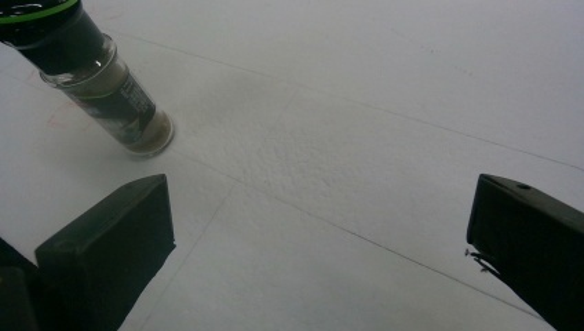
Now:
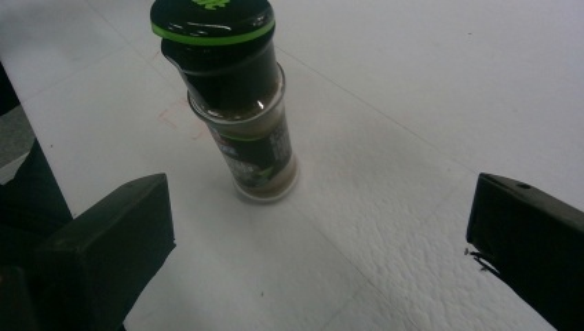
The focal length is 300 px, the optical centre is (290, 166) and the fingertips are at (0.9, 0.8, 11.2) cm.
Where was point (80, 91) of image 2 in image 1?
out of view
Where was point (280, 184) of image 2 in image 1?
[156, 134]
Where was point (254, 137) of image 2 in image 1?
[106, 93]
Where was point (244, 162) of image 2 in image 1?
[111, 118]
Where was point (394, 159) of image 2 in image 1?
[245, 94]
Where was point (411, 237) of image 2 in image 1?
[272, 144]
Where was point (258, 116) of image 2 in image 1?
[99, 72]
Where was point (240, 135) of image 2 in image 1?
[94, 94]
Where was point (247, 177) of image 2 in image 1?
[122, 133]
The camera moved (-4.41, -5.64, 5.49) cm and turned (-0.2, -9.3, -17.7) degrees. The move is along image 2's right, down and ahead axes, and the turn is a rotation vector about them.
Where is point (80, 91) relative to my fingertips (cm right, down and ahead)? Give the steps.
Match in image 1: out of view, so can't triangulate
Depth ≈ 26.2 cm
Right of the camera ≈ -18.6 cm
Down from the camera ≈ -6.6 cm
Offset = (right, down, depth) - fingertips = (-18.6, -6.6, 26.2) - (0.9, 0.8, 11.2) = (-19.5, -7.4, 15.0) cm
If I closed now, would that point be between the fingertips? no
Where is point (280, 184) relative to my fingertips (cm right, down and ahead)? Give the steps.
Match in image 1: (156, 134)
Lens distortion: small
With the camera's turn undone = (156, 134) rotated by (0.2, 9.3, 17.7) degrees = (225, 105)
Shift in y = 105 - 184 = -79 px
Pixels from centre = 105 - 166 = -61 px
Depth = (focal length × move down - pixels from centre × move ahead) / shift = (300 × (-5.64) - (-61) × 5.49) / (-79) = (-1692 - (-334.89)) / (-79) = -1357.11 / (-79) = 17.2 cm
Right of the camera = (x - centre x) × depth / focal length = (280 - 290) × 17.2 / 300 = -0.6 cm
Down from the camera = (y - centre y) × depth / focal length = (184 - 166) × 17.2 / 300 = 1.0 cm
Offset = (right, down, depth) - fingertips = (-0.6, 1.0, 17.2) - (0.9, 0.8, 11.2) = (-1.5, 0.2, 6.0) cm
If I closed now, would that point be between the fingertips? no
